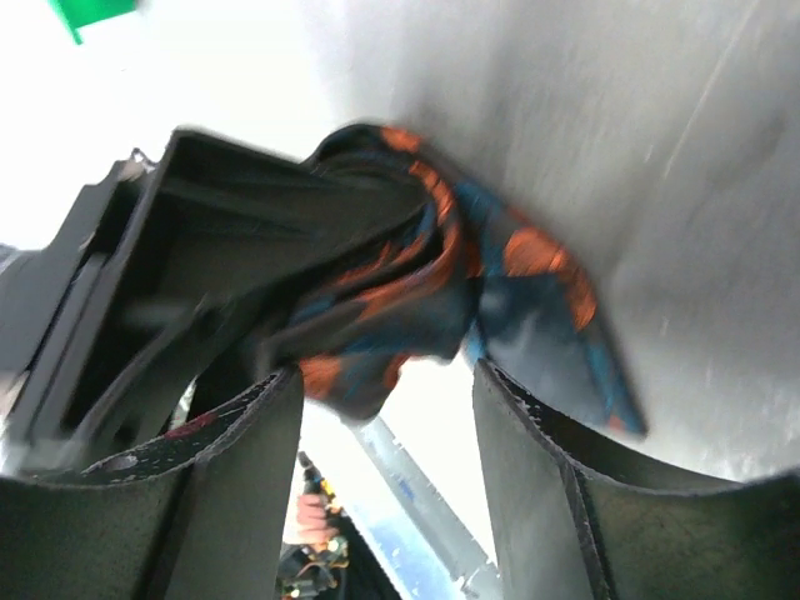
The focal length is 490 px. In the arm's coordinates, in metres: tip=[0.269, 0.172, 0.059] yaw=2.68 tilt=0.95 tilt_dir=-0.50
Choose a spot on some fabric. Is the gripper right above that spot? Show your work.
Fabric: at (470, 275)
Spot straight below the gripper: (458, 328)
Gap right in the image ≈ -0.009 m, after correcting for the viewing angle (in raw pixels, the point is right of the landing spot)
Gap up in the image ≈ 0.010 m
Image right, in the arm's axes = (cos(yaw), sin(yaw)) = (cos(2.68), sin(2.68)) = (-0.895, 0.445)
Image up, in the arm's axes = (-sin(yaw), cos(yaw)) = (-0.445, -0.895)
Move = gap right · image right + gap up · image up = -0.009 · (-0.895, 0.445) + 0.010 · (-0.445, -0.895) = (0.004, -0.013) m
Goal = tip + move = (0.269, 0.172) + (0.004, -0.013) = (0.273, 0.159) m
Length of the move = √(0.004² + (-0.013)²) = 0.014 m
Lined up (within 0.02 m)? 0.014 < 0.02, so yes
